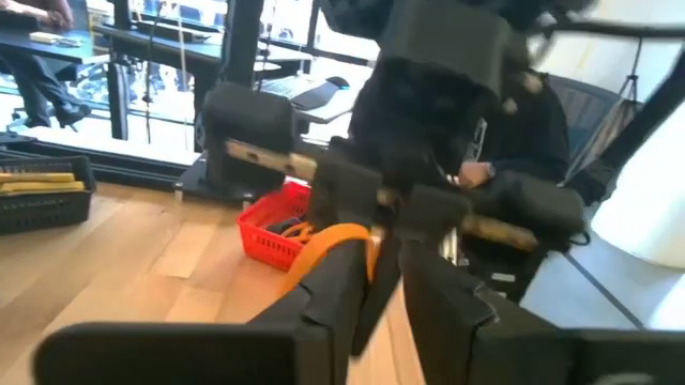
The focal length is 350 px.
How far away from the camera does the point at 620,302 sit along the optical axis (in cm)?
197.7

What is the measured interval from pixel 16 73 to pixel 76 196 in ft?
7.208

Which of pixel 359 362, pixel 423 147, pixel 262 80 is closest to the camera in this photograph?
pixel 423 147

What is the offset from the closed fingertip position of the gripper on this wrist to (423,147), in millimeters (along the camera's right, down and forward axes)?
(28, -43, 59)

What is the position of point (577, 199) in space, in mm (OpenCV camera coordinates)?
(112, 2, 167)

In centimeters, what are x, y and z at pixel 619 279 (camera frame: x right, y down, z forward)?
(175.7, 53.8, 220.1)

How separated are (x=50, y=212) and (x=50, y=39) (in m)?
1.759

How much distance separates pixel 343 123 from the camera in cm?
96.1

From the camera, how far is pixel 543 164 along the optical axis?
1.116m

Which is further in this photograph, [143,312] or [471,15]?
[143,312]

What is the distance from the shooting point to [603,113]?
55.48 inches

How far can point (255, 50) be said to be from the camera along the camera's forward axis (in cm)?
46.8

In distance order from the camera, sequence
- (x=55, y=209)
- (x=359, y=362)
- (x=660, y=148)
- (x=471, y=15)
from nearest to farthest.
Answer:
(x=471, y=15)
(x=359, y=362)
(x=55, y=209)
(x=660, y=148)

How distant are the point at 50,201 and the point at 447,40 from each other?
18.84 inches

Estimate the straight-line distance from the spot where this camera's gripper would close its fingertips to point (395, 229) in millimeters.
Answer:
46

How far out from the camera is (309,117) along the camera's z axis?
2.927 feet

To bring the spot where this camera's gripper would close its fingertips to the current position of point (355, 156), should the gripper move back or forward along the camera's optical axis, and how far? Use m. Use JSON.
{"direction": "forward", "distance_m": 0.057}

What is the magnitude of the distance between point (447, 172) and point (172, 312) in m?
0.320

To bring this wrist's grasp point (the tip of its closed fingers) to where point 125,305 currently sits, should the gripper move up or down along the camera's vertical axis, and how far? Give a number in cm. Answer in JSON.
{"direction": "down", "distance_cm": 9.3}

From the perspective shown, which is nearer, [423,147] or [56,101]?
[423,147]

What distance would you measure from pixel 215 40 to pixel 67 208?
83.0cm

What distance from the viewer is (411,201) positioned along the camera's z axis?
0.152 meters

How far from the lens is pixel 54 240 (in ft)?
1.348

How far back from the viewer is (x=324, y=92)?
3.710 feet

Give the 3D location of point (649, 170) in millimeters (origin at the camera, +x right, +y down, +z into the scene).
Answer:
(2127, -178, 2402)

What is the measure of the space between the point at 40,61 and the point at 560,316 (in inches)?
120.41

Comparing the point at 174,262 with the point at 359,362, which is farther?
the point at 174,262
